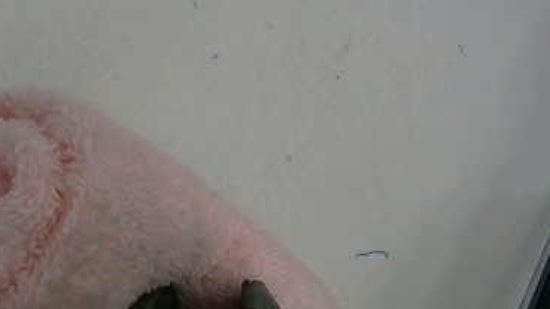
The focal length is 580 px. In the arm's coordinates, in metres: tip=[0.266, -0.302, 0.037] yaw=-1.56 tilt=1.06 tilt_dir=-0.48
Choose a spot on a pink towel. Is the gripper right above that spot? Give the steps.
Pink towel: pixel (36, 217)
Going straight down, the gripper lands at: (207, 288)
Gap right in the picture: about -0.046 m
Gap up in the picture: about 0.017 m
Picture right, in the arm's axes = (cos(yaw), sin(yaw)) = (cos(-1.56), sin(-1.56)) = (0.011, -1.000)
Picture up, in the arm's axes = (-sin(yaw), cos(yaw)) = (1.000, 0.011)
Move = gap right * picture right + gap up * picture up = -0.046 * (0.011, -1.000) + 0.017 * (1.000, 0.011) = (0.016, 0.046) m
Goal = tip + move = (0.266, -0.302) + (0.016, 0.046) = (0.282, -0.256) m
Distance to move = sqrt(0.016^2 + 0.046^2) = 0.049 m
Lined up (within 0.02 m)? 0.049 >= 0.02, so no
